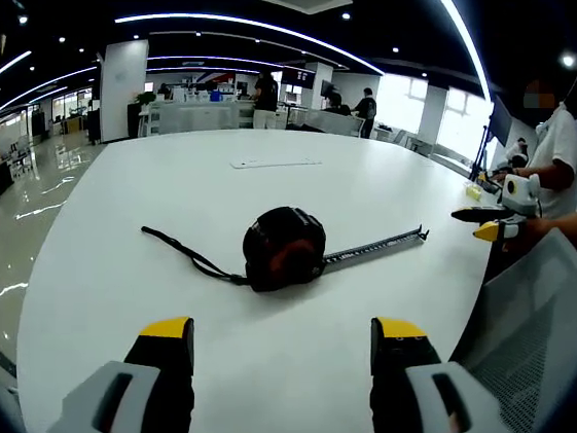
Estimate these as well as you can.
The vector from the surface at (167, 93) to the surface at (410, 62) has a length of 6.23 m.
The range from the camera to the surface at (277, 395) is 0.13 m.
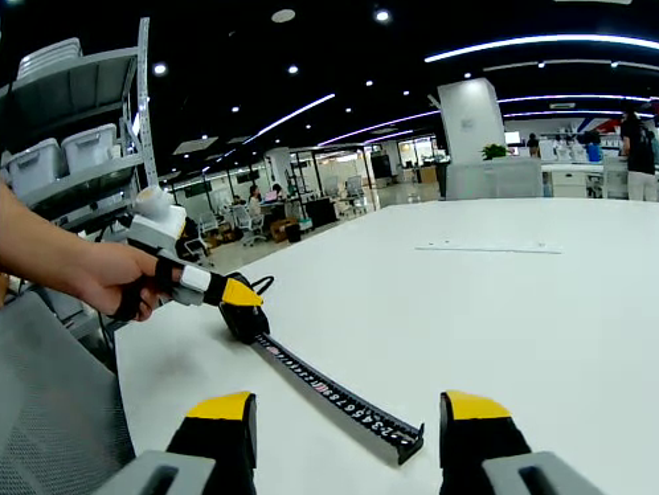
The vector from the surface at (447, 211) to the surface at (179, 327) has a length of 0.85 m.
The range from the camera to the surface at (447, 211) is 0.88 m.
